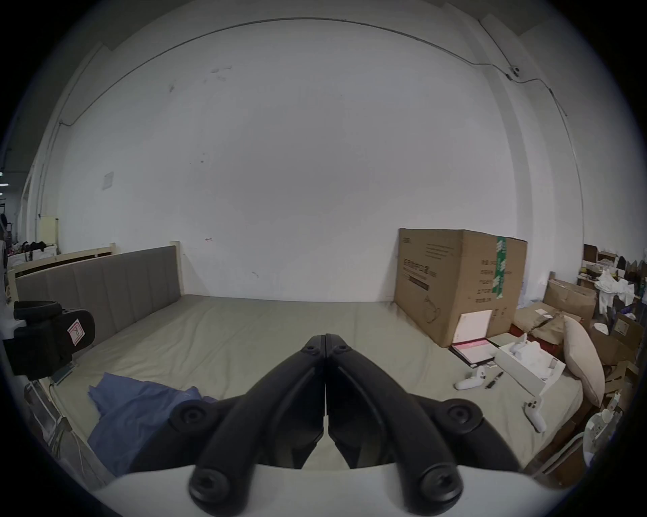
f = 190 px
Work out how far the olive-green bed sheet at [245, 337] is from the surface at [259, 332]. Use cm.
about 7.0 cm
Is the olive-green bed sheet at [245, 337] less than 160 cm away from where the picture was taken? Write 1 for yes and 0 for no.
1
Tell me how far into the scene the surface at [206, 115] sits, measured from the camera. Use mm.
about 980 mm
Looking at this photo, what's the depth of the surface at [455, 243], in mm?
about 639 mm
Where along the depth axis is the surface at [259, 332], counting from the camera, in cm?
about 76.6 cm
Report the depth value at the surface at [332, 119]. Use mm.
about 1036 mm
